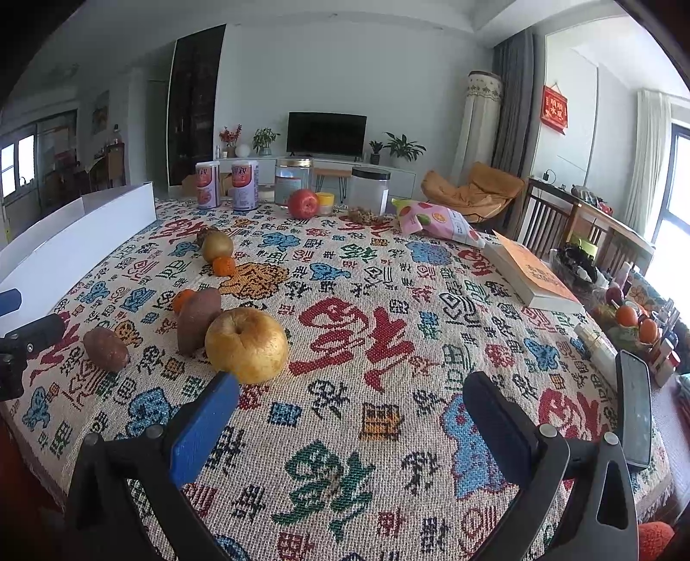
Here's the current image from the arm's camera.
In this picture, how far from the camera is the yellow apple @ (247, 345)? Use inches. Digits only.
7.0
which is deeper the snack bag @ (436, 222) or the book @ (535, 278)
snack bag
I want to know how far the surface at (335, 69) is from the camera. Use inches. Digits only.
83.0
Say how far the book @ (535, 278) is from the yellow apple @ (247, 345). Use inches. Digits only.
16.7
How far is the surface at (368, 414) from me, looking through this camera? Use inches. Digits only.
7.6
The surface at (511, 100) vs the surface at (458, 445): how much deeper into the scene is the first? Use inches. Digits only.
59.1
